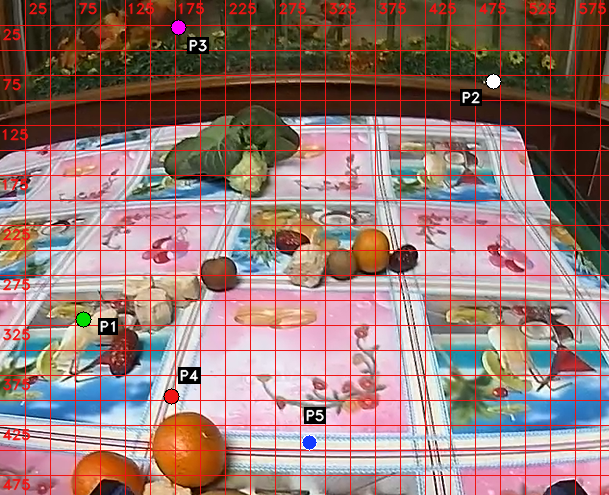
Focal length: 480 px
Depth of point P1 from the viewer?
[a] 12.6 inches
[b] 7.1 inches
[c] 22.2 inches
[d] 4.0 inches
[a]
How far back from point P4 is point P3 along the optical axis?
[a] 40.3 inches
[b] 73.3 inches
[a]
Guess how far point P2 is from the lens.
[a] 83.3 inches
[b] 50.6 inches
[b]
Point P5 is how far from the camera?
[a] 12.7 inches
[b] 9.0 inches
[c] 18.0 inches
[b]
